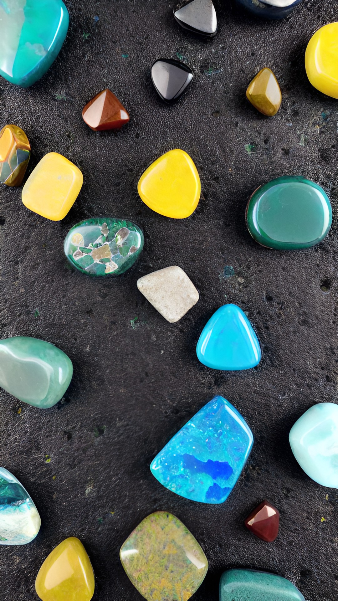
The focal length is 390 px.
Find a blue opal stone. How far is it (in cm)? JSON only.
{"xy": [206, 454], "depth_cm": 12.8}
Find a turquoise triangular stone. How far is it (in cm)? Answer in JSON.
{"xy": [228, 341], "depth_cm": 12.9}
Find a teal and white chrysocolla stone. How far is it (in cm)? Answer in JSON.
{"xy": [103, 246], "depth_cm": 12.9}
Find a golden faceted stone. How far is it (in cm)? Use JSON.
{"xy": [264, 92], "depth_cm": 12.8}
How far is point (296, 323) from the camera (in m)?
0.137
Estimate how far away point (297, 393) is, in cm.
13.7
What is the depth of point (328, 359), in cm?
13.7
